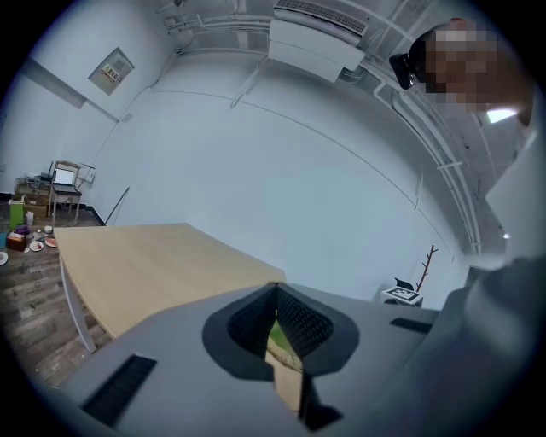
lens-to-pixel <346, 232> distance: 111.7 centimetres
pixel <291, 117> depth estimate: 110.7 centimetres
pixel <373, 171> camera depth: 113.9 centimetres
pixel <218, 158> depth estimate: 107.6 centimetres
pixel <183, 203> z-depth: 106.0 centimetres
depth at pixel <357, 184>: 112.7 centimetres
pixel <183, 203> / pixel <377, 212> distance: 192.8 centimetres
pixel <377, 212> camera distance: 113.5 centimetres
